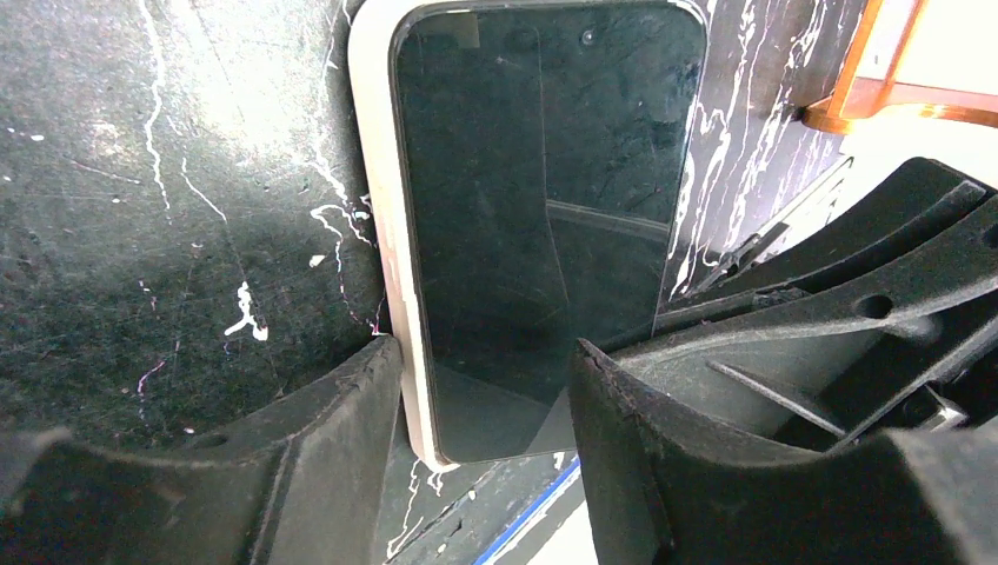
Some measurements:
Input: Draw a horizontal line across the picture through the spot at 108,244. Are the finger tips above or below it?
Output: below
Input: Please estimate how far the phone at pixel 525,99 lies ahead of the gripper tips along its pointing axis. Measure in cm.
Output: around 2.4 centimetres
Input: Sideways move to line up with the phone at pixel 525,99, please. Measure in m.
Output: right: 0.010 metres
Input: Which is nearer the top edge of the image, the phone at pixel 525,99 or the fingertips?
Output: the phone at pixel 525,99
